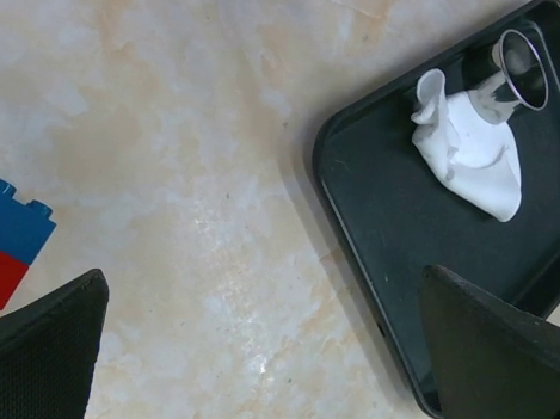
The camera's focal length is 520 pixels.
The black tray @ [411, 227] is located 26.6 centimetres from the end effector's fingertips.
